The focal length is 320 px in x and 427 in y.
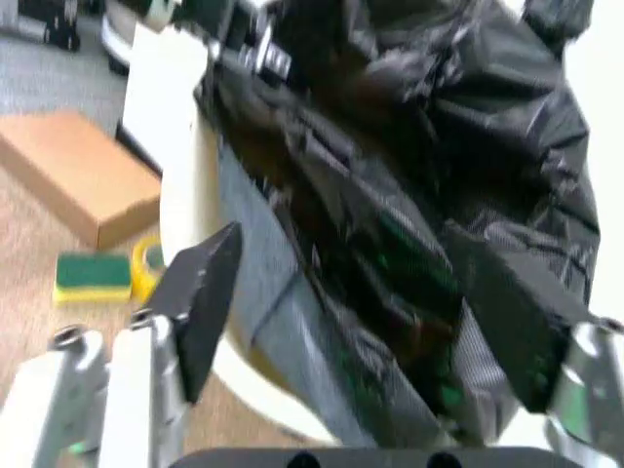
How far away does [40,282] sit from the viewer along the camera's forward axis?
527mm

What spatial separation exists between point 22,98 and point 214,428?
83.5 cm

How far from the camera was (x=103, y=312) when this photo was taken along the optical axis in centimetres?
54.4

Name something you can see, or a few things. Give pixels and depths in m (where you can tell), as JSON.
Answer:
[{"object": "sponge", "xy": [93, 276], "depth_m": 0.550}, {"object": "wrinkled bag", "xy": [409, 195]}]

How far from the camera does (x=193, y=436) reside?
1.569 feet

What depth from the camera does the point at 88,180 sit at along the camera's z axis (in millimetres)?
645

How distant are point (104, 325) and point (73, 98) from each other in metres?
0.67

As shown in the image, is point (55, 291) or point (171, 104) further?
point (171, 104)

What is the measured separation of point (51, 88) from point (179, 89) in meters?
0.48

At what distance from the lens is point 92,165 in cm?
68.1

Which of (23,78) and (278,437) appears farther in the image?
(23,78)

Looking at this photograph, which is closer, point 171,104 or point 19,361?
point 19,361

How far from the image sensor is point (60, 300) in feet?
1.71

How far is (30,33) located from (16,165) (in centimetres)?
60.6

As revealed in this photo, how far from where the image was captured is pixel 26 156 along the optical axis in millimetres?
614

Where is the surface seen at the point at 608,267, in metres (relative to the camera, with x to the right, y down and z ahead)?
(0.391, 0.031, 0.409)

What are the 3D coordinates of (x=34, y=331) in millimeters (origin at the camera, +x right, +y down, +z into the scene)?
(-414, 107, 476)

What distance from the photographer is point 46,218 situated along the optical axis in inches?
24.03
